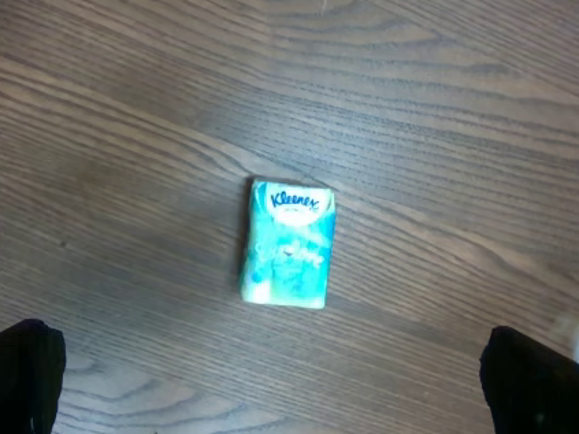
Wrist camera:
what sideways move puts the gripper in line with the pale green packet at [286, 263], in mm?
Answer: Right: 11 millimetres.
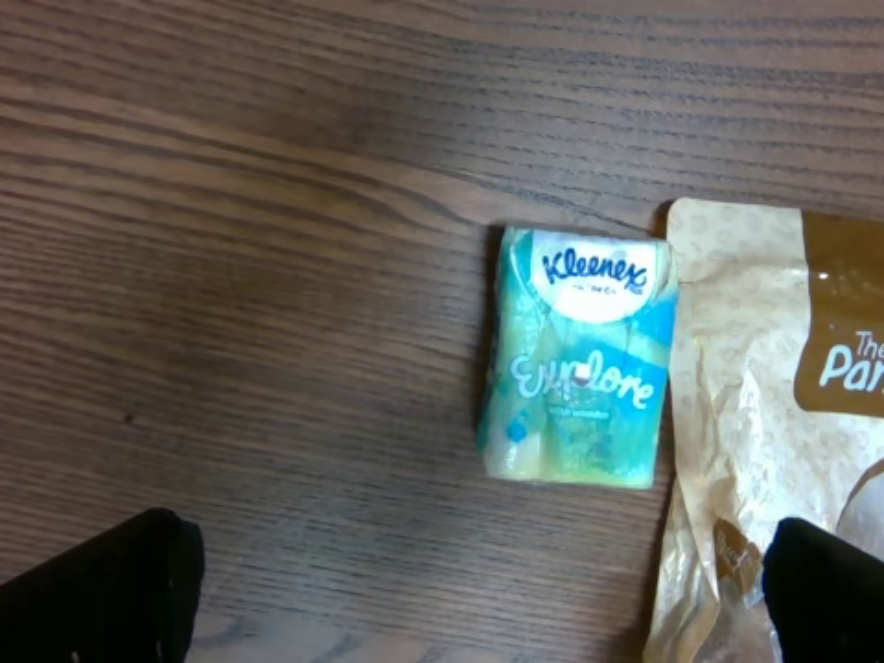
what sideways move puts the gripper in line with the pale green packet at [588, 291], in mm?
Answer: Right: 32 millimetres.
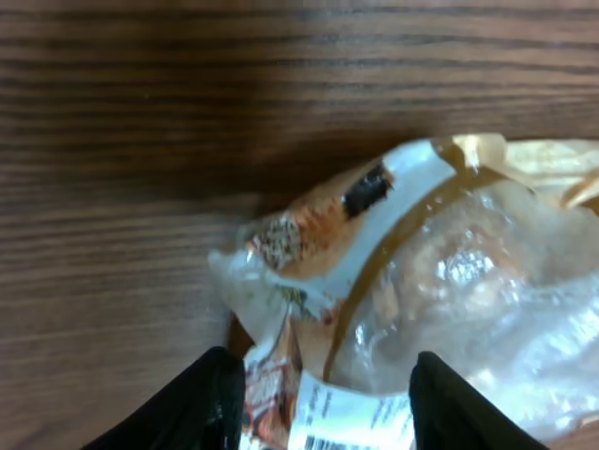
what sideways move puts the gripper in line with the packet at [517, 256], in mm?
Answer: Right: 55 millimetres.
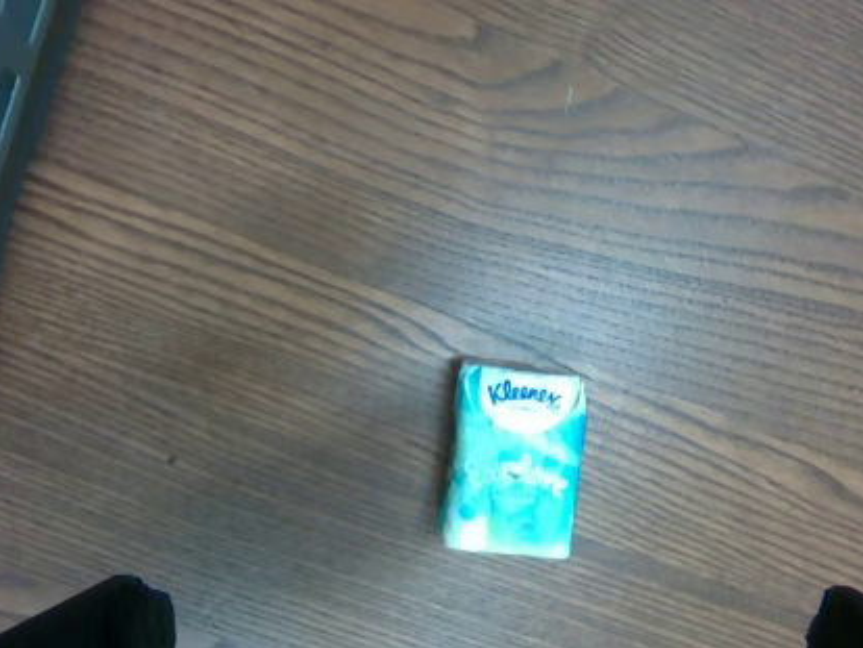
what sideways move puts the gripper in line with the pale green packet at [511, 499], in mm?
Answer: Right: 11 millimetres.
